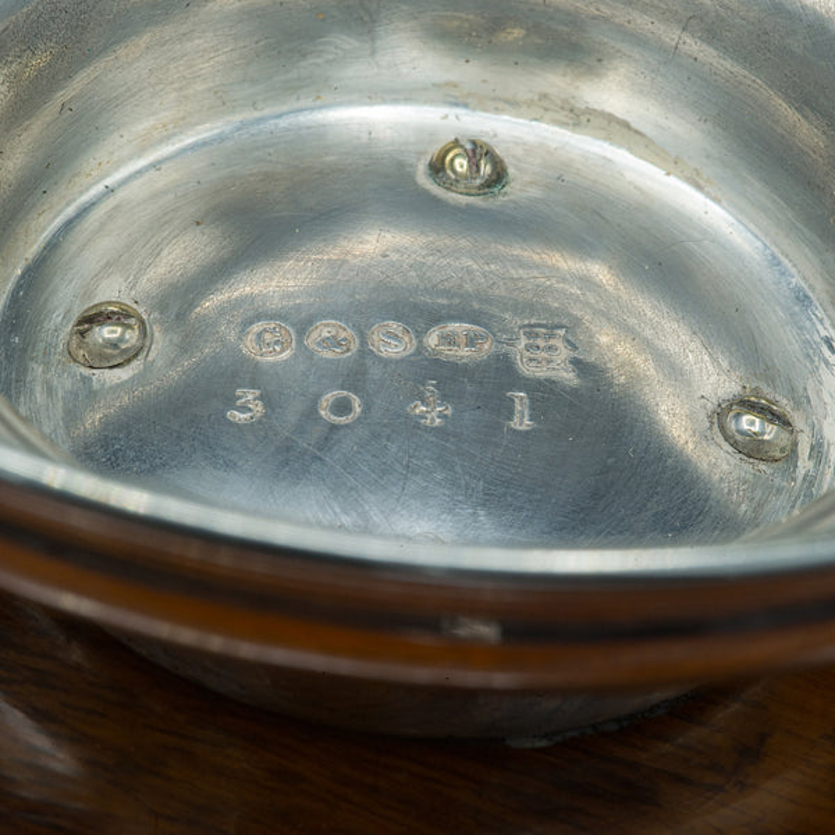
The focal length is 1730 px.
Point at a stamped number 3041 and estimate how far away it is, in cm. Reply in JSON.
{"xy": [352, 408], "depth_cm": 10.9}
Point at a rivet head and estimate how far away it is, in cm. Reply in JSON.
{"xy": [107, 336], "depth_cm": 11.0}
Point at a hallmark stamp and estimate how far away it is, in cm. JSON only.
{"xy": [458, 343], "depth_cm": 11.3}
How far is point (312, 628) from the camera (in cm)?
7.1
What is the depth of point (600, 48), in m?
0.124
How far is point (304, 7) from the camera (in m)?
0.123
